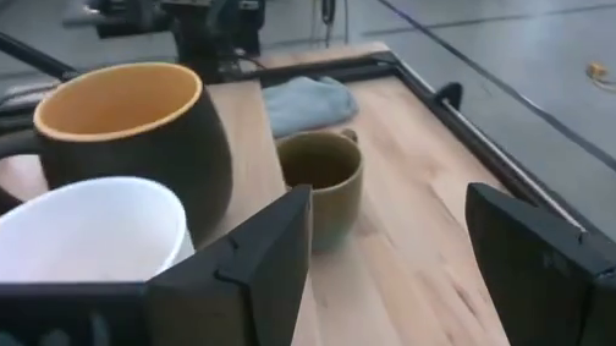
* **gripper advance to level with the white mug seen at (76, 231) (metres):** 0.059
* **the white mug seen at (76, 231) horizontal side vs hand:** left
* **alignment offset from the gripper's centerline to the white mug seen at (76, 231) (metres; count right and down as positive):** -0.140, 0.054
